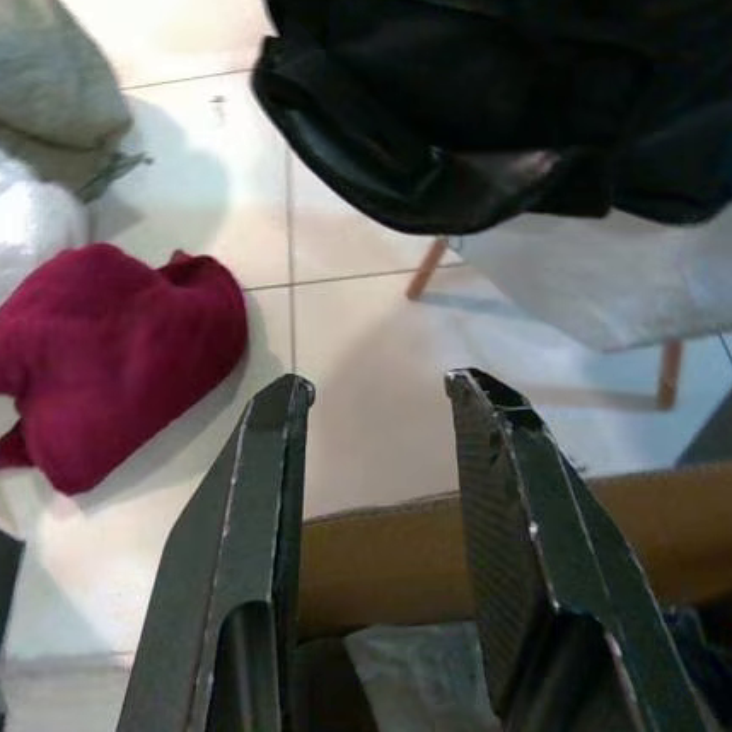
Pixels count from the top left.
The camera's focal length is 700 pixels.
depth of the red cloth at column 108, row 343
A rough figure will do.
84cm
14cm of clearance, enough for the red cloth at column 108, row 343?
Nope
